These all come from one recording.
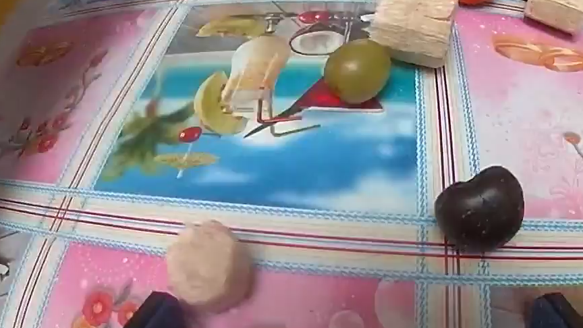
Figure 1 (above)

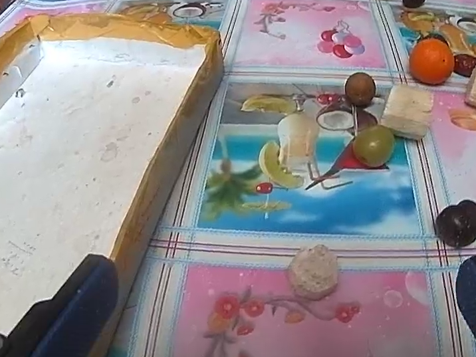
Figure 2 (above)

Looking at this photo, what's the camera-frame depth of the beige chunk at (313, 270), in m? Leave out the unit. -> 0.180
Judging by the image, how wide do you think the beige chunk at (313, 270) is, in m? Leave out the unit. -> 0.024
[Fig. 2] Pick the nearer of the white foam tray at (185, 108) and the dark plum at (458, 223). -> dark plum
